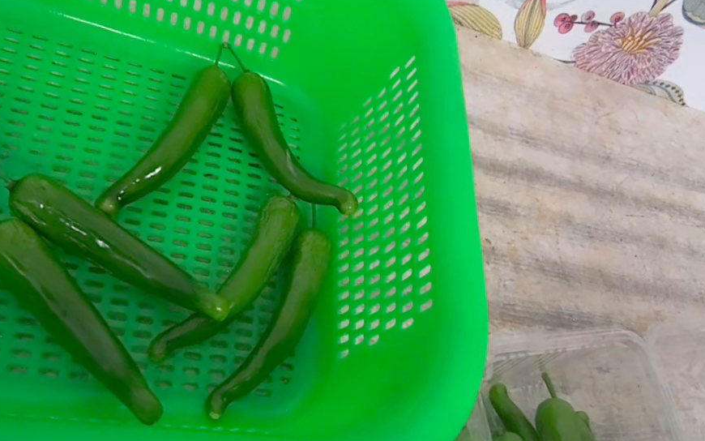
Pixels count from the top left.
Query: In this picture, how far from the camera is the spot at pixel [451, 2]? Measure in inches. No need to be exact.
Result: Approximately 17 inches
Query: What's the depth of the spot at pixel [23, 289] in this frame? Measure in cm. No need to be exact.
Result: Approximately 22 centimeters
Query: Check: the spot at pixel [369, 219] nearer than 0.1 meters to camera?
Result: No
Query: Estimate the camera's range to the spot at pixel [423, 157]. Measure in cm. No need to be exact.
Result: Approximately 25 centimeters
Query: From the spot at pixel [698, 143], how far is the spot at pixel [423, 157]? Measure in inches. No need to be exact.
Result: Approximately 16 inches
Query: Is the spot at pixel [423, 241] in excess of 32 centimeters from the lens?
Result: No
